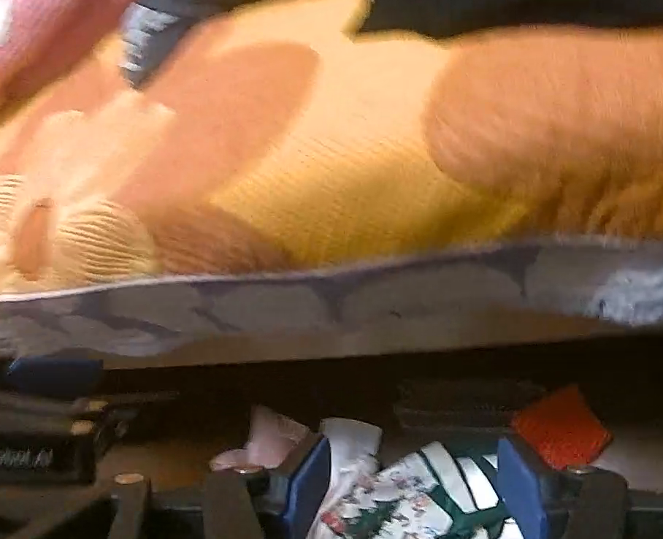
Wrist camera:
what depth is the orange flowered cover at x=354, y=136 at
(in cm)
About 30.6 cm from the camera.
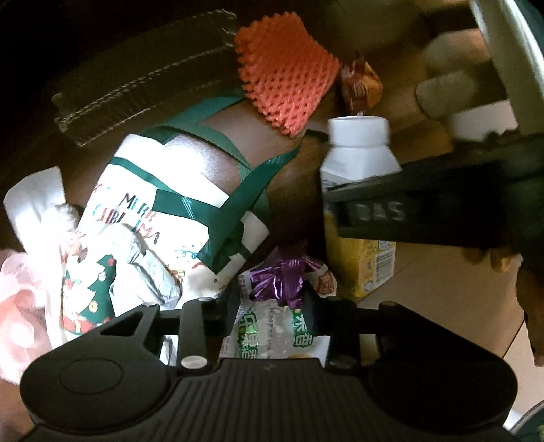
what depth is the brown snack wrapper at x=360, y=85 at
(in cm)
About 16.2 cm from the camera.
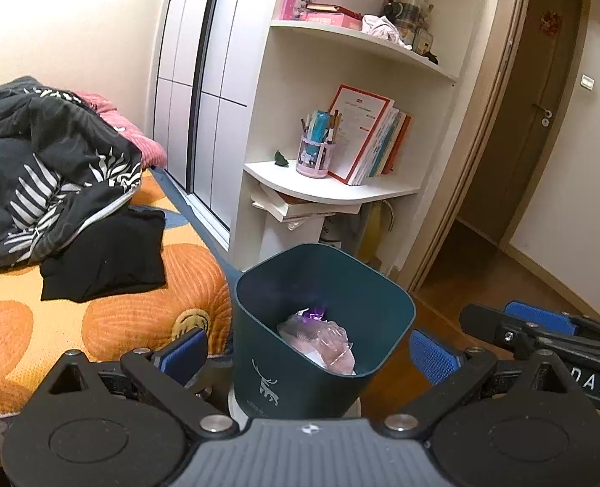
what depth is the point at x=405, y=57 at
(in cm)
About 69.1 cm from the camera.
